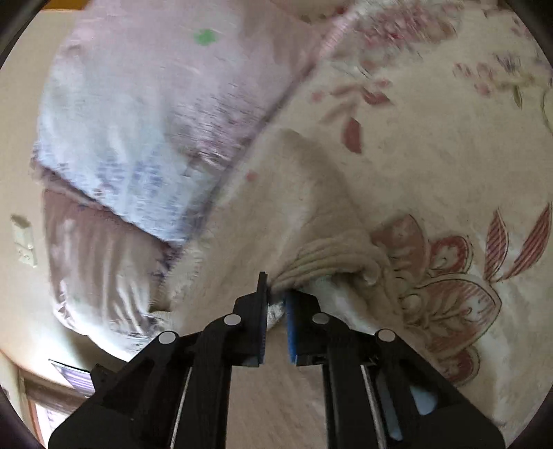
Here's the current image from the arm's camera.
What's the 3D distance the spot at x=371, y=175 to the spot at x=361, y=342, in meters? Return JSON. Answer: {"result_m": 0.095}
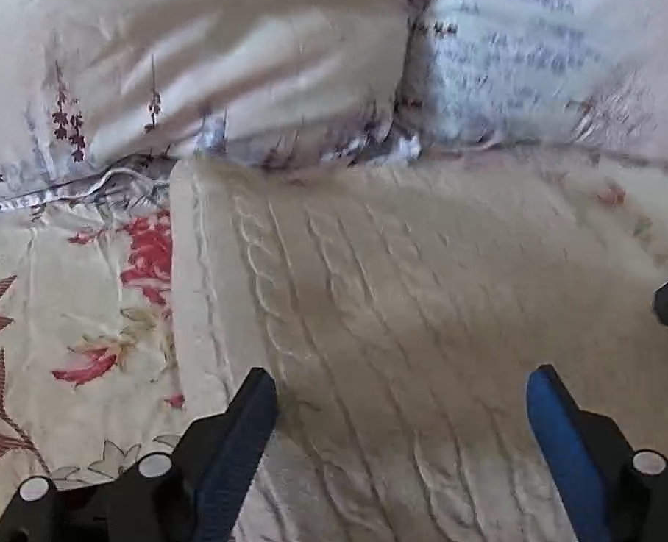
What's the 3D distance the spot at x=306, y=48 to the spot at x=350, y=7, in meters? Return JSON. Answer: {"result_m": 0.045}
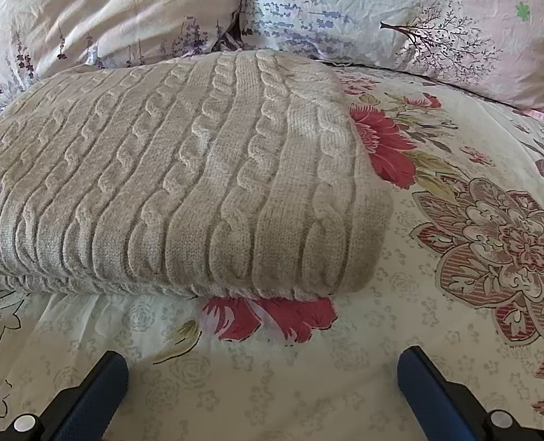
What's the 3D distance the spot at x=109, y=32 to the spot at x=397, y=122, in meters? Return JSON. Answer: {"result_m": 0.288}
